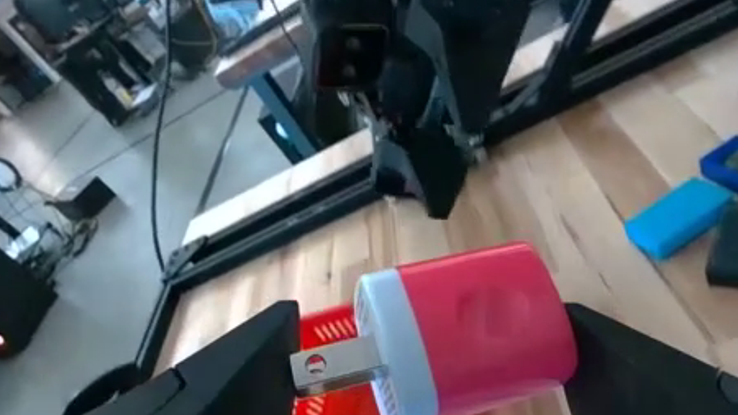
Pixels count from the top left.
The 3D distance between the surface at (179,110) and the surface at (509,358) comes to 492.1 cm.
The distance from the camera to the surface at (509,358) is 8.9 cm.
The straight-line distance between the surface at (251,286) and the surface at (343,323) is 22.9 cm.
In camera coordinates, the surface at (727,284) has a depth of 31.6 cm.
Relative to the camera, the surface at (184,373) sits at a depth of 7.3 cm.
The depth of the surface at (223,109) is 415.4 cm.
Taking depth into account, the surface at (184,373) and the surface at (223,109) are 429.3 cm apart.
